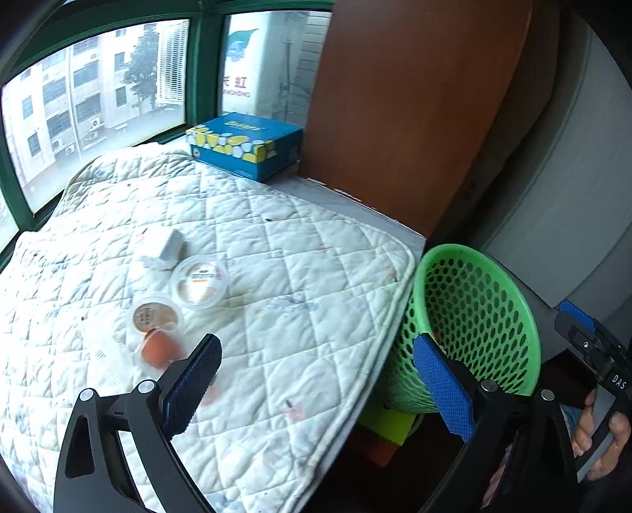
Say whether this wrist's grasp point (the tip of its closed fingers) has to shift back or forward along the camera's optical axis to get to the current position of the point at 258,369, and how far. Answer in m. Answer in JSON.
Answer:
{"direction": "forward", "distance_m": 0.107}

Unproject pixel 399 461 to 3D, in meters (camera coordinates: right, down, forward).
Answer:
(0.198, 0.455, 0.412)

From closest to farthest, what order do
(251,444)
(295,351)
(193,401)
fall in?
1. (193,401)
2. (251,444)
3. (295,351)

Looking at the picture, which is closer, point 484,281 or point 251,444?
point 251,444

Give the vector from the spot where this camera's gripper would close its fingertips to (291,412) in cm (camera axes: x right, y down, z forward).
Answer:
(-2.3, 11.0, 8.4)

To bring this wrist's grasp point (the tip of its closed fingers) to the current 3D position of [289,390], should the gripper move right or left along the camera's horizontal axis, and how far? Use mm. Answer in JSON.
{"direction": "left", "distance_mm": 26}

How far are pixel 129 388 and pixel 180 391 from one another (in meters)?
0.218

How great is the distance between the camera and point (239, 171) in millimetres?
440

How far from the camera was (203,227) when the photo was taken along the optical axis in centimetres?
35.1

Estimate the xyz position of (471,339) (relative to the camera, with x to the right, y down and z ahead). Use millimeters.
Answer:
(318, 145, 408)

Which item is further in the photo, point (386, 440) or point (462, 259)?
point (386, 440)

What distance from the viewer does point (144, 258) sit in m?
0.268

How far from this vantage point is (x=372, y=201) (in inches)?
17.57

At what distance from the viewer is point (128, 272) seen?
27.5 cm

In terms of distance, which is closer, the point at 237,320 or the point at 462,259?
the point at 237,320

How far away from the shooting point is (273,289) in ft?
0.996

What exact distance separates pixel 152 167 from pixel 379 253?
1.688ft

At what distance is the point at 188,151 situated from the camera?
48.5 centimetres

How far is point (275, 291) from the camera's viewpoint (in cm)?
30.3

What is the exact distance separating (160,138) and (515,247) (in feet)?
3.555

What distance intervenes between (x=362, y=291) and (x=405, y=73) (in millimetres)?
339

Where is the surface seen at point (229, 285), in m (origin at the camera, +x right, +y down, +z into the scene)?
(-0.109, 0.022, 0.296)

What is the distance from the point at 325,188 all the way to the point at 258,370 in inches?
14.70

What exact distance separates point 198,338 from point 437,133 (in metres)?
0.436

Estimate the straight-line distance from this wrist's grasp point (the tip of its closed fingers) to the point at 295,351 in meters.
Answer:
0.141

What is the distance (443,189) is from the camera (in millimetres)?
355

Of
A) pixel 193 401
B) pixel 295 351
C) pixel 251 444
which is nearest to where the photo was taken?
pixel 193 401
